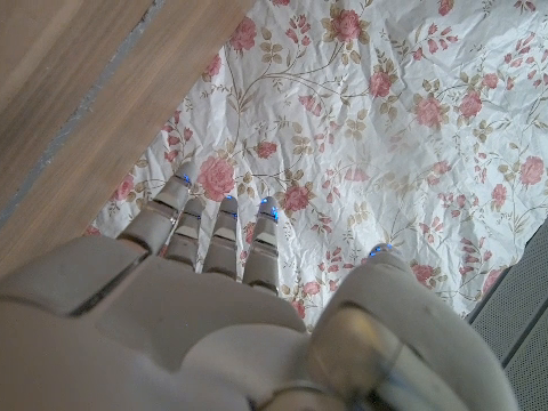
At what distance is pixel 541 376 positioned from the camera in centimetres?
110.3

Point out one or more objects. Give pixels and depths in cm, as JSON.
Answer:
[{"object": "floral curtain", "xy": [426, 148], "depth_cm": 58.9}]

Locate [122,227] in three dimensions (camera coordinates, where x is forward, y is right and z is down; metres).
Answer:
(0.484, -0.306, 0.042)

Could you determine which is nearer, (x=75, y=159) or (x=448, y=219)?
(x=75, y=159)

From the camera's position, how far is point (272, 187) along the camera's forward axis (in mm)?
556

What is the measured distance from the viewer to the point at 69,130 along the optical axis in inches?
9.20

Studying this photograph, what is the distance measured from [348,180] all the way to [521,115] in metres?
0.403

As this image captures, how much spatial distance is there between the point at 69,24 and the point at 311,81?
442 millimetres

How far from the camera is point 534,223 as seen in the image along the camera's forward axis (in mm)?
690

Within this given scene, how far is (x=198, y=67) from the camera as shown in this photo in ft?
1.489

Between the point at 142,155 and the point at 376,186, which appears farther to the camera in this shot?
the point at 376,186

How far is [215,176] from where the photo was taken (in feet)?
1.697

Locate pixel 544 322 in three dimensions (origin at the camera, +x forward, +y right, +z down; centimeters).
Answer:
(114.8, 108.3, 44.2)

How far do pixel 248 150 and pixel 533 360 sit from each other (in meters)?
1.405

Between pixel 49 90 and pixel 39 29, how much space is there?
50 millimetres

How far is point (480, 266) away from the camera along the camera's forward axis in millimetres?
647

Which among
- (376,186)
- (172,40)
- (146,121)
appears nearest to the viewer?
(172,40)

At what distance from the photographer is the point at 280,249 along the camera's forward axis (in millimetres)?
564
